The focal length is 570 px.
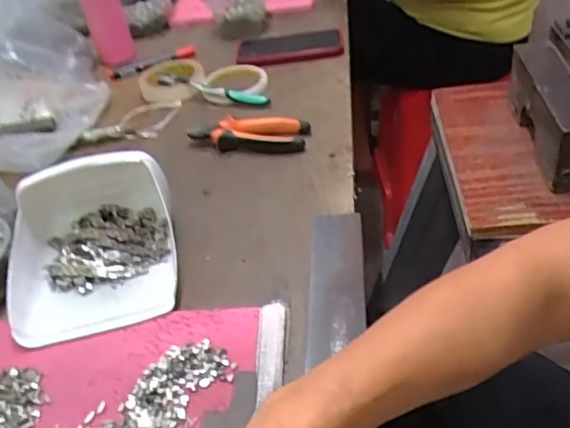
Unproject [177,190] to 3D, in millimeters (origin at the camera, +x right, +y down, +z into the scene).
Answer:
(-122, -26, 643)

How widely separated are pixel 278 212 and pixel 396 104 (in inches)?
31.95

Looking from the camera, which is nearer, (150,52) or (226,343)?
(226,343)

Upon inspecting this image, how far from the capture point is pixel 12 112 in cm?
81.2

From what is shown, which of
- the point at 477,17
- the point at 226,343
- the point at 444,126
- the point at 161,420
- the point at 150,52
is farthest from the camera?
the point at 477,17

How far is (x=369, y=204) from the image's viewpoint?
1.690 meters

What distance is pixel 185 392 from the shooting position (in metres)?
0.431

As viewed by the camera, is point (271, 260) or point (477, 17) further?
point (477, 17)

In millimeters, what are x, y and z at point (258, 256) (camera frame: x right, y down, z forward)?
(-26, 42, 557)

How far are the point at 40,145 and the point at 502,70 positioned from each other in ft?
3.522

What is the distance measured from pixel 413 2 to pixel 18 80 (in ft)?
2.543

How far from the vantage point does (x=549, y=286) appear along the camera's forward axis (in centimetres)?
34.4

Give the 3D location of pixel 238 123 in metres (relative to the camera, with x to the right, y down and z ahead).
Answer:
(-0.057, -0.113, 0.703)

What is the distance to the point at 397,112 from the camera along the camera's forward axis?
1.336 meters

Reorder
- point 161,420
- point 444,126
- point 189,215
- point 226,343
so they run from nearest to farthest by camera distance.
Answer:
point 161,420 → point 226,343 → point 189,215 → point 444,126

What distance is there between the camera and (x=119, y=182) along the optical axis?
1.924ft

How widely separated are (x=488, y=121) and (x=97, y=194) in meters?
0.495

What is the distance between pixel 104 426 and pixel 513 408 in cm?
37.3

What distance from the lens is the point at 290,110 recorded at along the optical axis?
745 mm

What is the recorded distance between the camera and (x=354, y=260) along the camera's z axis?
0.514 m

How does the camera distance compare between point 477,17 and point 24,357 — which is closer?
point 24,357

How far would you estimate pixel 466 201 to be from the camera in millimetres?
621

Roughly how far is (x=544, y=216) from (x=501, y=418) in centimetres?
20.8
